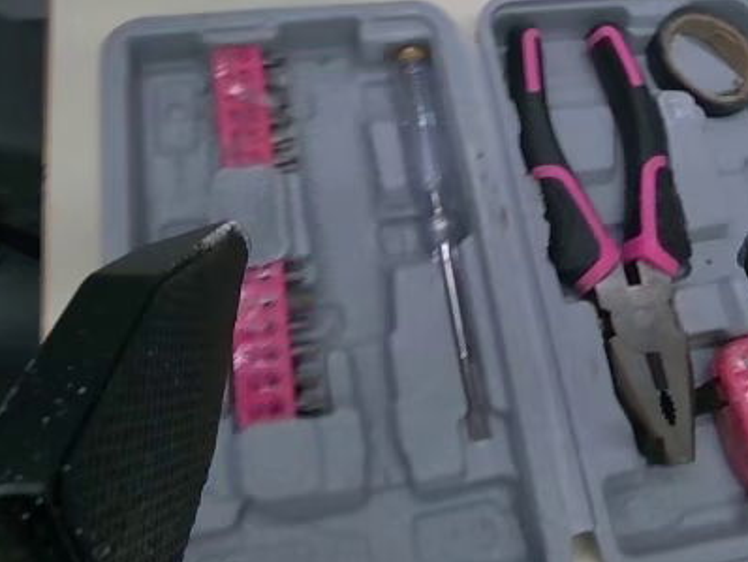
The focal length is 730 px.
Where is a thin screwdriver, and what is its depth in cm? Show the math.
Pixel: (416, 104)
Opposite edges: (407, 48), (474, 439)
Size in the image = sqrt((474 - 407)^2 + (439 - 48)^2) = 397 px
True size: about 13.4 cm
Distance = focal length * true size / size in the image = 730 * 13.4 / 397 = 24.6 cm
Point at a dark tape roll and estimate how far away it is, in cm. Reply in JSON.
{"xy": [713, 32], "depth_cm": 28.7}
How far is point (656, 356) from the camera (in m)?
0.23
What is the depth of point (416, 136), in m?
0.25
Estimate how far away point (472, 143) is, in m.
0.24
